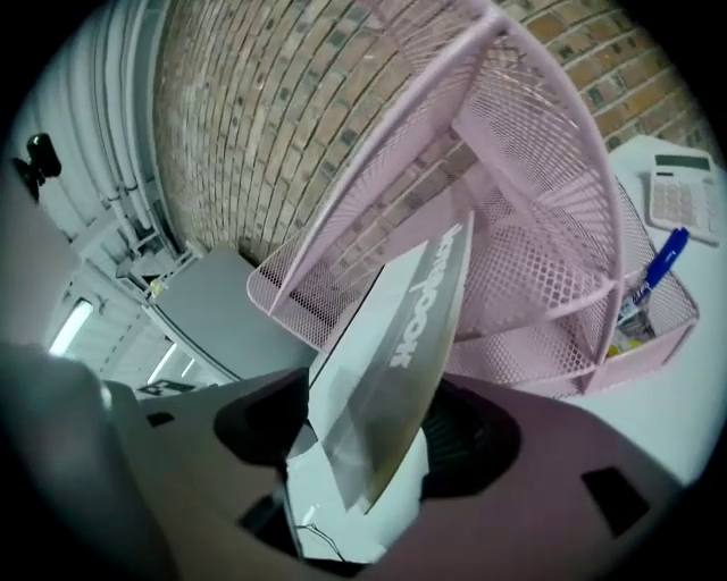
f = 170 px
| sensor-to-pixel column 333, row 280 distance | 76.8 cm |
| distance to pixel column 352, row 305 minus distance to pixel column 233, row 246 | -12.2 cm |
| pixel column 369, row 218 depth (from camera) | 48.9 cm |
